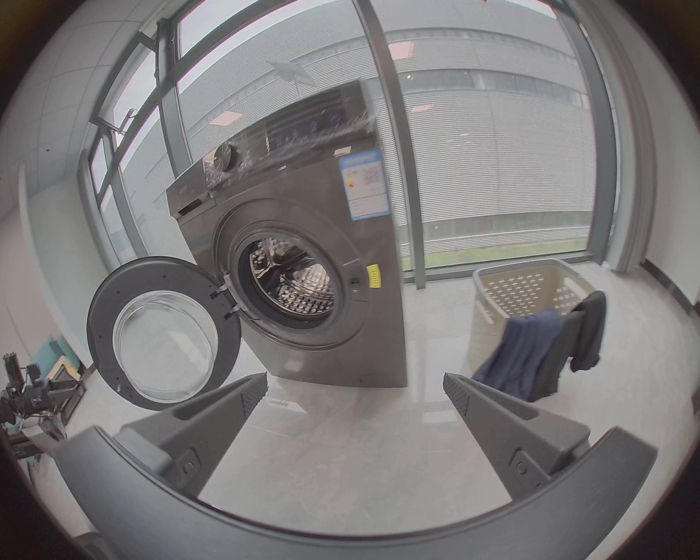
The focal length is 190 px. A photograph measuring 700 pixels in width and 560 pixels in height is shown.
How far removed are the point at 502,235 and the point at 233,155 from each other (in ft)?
4.498

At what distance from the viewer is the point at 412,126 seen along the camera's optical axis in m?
0.791

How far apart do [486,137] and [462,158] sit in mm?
192

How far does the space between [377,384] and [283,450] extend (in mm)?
404

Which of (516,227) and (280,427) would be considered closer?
(280,427)

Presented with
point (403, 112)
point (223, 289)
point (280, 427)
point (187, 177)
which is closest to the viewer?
point (187, 177)

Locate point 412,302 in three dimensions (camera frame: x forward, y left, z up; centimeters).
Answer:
(102.1, -34.3, -12.5)

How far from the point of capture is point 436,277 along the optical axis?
1.124 meters

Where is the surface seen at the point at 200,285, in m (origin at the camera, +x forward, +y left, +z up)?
(0.429, 0.402, -0.016)

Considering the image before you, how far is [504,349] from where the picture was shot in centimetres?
35.4

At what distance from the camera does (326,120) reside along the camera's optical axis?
0.245m

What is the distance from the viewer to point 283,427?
0.559 metres

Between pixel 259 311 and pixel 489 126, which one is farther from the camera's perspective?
pixel 489 126

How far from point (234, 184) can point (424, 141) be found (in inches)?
37.66

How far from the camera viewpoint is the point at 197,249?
1.502 feet

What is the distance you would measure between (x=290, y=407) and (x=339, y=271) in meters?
0.596

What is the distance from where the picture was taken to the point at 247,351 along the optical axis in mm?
960

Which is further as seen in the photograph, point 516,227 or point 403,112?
point 516,227

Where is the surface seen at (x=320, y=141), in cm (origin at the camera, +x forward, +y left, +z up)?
(26.3, 4.8, 22.3)

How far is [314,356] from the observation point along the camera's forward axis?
58.9 cm

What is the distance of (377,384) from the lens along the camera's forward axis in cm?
61.2

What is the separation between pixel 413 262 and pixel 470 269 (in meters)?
0.381

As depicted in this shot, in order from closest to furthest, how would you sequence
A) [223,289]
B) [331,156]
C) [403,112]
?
[331,156]
[223,289]
[403,112]
